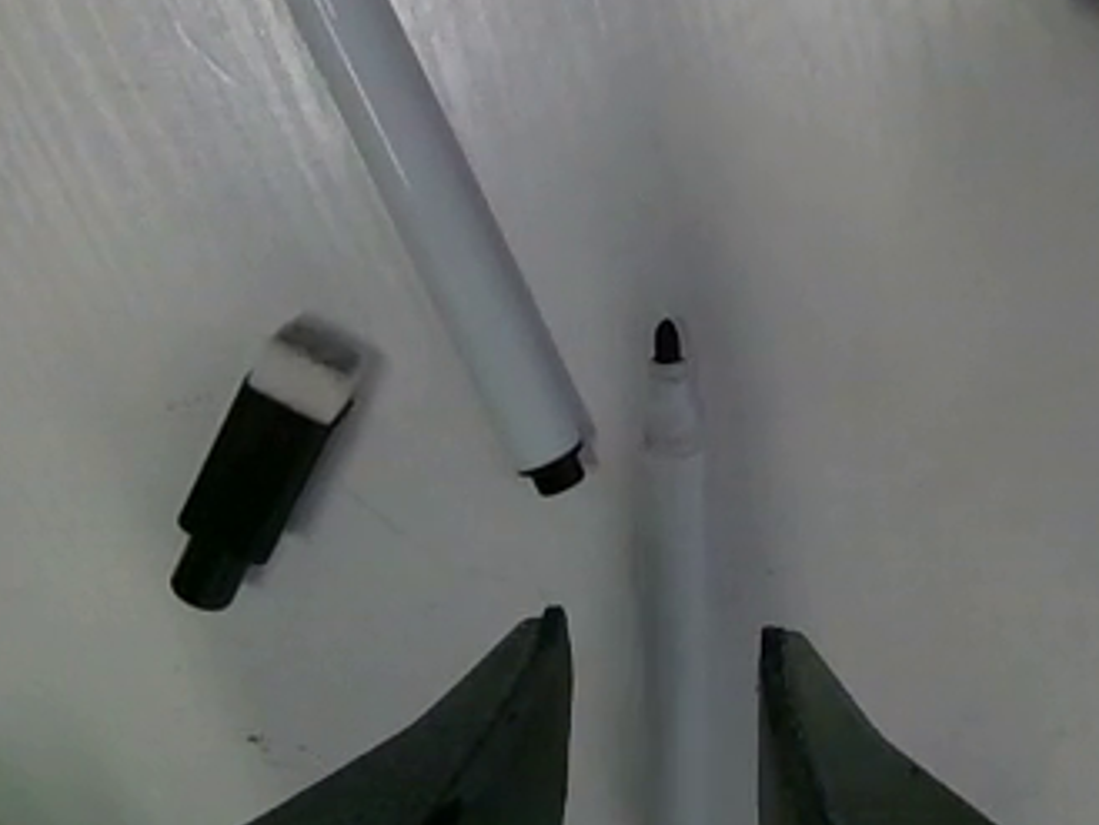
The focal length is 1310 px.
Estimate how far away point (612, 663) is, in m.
0.192
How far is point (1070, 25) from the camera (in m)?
0.159
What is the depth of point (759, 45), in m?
0.159
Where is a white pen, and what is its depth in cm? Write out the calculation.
Pixel: (339, 5)
Endpoints: (368, 164), (448, 123)
Apparent span = √((448 - 368)² + (164 - 123)²) = 90 px
True span ≈ 1.1 cm
Distance from the camera = focal length · true span / apparent span = 1310 · 1.1 / 90 = 16.0 cm
